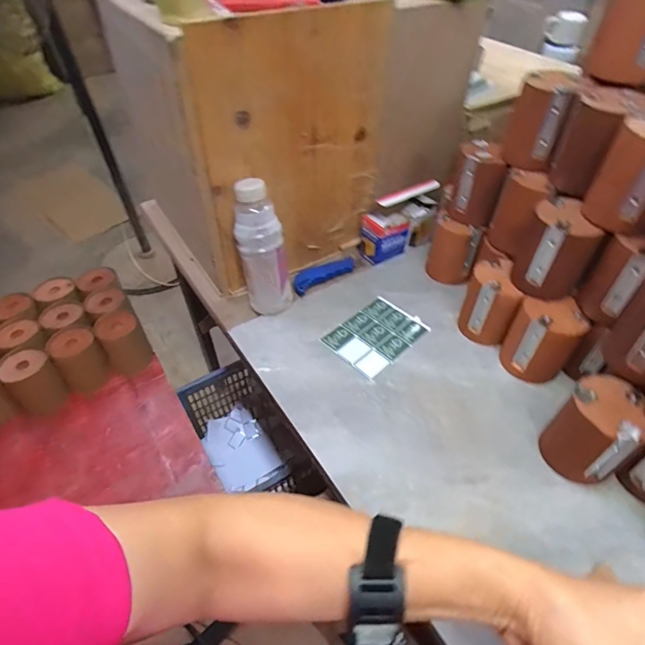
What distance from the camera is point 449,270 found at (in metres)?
0.702

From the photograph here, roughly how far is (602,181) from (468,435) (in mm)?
325

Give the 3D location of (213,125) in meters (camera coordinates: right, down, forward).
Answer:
(-0.130, -0.236, 0.507)

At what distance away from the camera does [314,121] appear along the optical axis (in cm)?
58.0

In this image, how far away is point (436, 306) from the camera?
0.681m

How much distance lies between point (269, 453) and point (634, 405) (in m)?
0.911

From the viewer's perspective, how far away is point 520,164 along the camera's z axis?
0.575 meters

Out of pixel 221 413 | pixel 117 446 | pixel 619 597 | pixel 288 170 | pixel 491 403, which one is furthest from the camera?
pixel 221 413

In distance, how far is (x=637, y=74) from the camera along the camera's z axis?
0.510 m

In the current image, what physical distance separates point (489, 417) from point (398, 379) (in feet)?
0.398

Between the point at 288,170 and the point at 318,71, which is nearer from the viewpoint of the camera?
the point at 318,71

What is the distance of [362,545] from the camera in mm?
285

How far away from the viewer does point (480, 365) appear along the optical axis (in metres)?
0.587

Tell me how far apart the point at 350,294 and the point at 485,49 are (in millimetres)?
572

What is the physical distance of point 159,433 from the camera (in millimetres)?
792

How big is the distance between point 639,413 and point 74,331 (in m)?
0.911

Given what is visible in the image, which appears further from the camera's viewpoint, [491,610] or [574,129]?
[574,129]

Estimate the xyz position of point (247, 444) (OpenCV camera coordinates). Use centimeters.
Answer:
(-20.4, 33.3, 115.6)

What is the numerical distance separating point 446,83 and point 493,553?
65.4 cm

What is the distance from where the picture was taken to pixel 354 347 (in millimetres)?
613

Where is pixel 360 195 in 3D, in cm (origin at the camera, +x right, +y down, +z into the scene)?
(6.3, -21.6, 71.8)

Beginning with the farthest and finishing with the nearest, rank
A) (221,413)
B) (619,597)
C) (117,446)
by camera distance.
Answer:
(221,413) > (117,446) > (619,597)

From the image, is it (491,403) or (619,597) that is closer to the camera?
(619,597)
